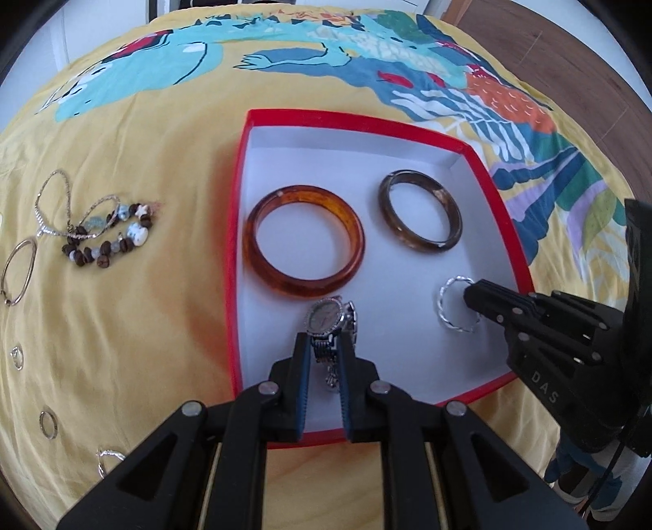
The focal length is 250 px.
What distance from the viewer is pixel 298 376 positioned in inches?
3.32

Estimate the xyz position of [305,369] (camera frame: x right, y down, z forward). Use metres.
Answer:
(-0.007, 0.037, 0.092)

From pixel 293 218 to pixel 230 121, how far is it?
117 mm

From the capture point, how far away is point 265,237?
0.498 ft

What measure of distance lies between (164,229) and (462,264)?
8.52 inches

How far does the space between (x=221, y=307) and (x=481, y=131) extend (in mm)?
426

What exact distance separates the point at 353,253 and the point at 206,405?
0.397ft

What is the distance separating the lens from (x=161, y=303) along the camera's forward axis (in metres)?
0.120

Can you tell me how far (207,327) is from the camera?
122 mm

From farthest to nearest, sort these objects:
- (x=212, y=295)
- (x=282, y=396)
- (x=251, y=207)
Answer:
(x=251, y=207) > (x=212, y=295) > (x=282, y=396)

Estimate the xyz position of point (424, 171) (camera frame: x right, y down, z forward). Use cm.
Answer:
(9.5, -9.6, 20.4)

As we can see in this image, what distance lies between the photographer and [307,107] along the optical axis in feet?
0.668

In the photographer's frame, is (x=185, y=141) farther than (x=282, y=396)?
Yes

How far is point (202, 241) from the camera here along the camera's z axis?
139 millimetres

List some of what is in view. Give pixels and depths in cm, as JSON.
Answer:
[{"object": "red box", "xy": [515, 262], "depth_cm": 15.6}, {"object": "watch", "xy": [326, 321], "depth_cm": 12.6}]

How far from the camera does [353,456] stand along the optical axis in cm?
11.2

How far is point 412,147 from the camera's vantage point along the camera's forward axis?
194 mm

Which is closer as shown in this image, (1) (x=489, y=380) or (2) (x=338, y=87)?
(1) (x=489, y=380)
